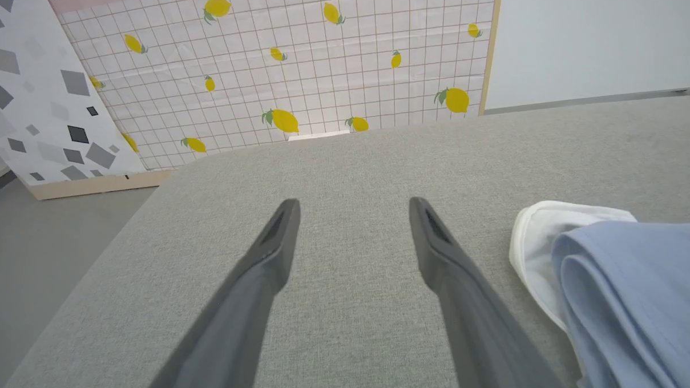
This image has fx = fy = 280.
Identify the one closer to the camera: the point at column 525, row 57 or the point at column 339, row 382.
The point at column 339, row 382.
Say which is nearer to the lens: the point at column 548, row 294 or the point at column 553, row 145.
The point at column 548, row 294.
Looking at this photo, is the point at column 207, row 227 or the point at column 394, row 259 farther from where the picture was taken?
The point at column 207, row 227.
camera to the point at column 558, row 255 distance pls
184 mm.
